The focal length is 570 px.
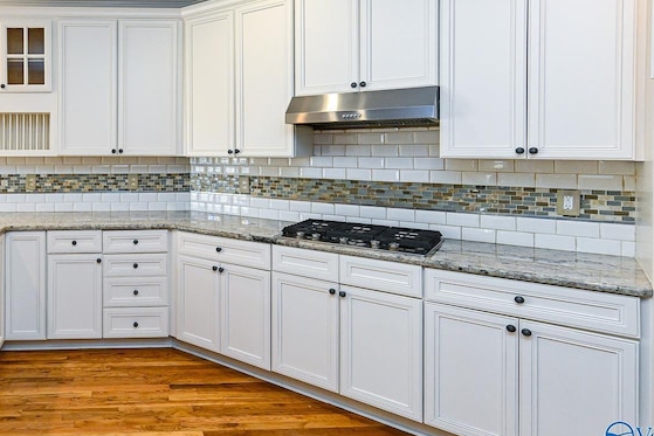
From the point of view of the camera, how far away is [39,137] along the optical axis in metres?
4.22

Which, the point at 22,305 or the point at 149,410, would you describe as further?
the point at 22,305

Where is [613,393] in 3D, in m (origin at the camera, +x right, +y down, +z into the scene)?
(1.02, 0.63, 2.00)

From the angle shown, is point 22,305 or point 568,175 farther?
point 22,305

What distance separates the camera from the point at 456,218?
9.86 ft

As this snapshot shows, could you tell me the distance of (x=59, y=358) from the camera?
3685 millimetres

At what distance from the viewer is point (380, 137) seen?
3.30 meters

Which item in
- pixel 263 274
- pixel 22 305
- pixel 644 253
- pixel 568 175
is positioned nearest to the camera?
pixel 644 253

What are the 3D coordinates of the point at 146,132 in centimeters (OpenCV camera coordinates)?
(-126, -60, 402)

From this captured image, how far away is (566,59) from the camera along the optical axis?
2303mm

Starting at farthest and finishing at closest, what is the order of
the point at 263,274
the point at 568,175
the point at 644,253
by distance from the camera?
the point at 263,274 → the point at 568,175 → the point at 644,253

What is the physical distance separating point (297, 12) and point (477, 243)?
1.63 meters

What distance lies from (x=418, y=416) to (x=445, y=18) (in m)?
1.83

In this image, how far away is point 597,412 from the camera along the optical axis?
6.70 ft

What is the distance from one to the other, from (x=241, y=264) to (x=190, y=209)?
134 cm

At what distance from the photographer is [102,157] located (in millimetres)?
4306

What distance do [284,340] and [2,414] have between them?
1.43m

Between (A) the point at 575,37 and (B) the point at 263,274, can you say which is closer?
(A) the point at 575,37

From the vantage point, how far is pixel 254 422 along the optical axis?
280 centimetres

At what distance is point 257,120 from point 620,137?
208 cm

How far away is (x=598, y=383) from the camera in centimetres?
203

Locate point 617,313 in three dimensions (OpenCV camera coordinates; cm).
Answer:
(103, 34, 198)

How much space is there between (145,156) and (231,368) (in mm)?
1626
